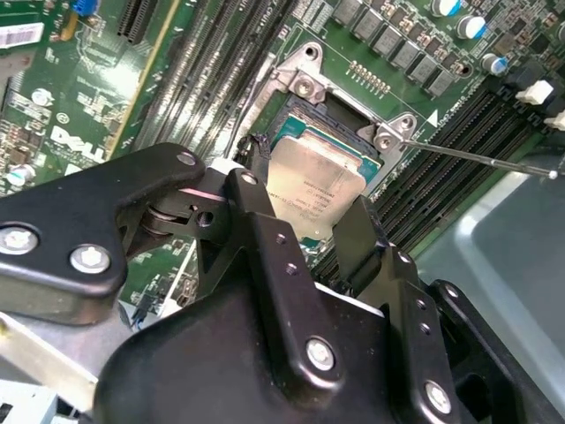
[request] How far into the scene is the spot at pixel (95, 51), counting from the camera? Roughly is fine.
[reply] about 15cm
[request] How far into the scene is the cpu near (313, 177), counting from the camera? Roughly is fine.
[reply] about 15cm
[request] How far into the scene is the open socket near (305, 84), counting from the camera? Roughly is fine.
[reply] about 15cm
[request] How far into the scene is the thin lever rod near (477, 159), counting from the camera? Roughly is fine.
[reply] about 13cm
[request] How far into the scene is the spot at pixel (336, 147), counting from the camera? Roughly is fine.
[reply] about 15cm
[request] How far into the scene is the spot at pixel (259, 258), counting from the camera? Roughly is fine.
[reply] about 8cm
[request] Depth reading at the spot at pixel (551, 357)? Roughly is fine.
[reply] about 13cm
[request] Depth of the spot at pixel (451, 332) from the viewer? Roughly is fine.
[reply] about 11cm
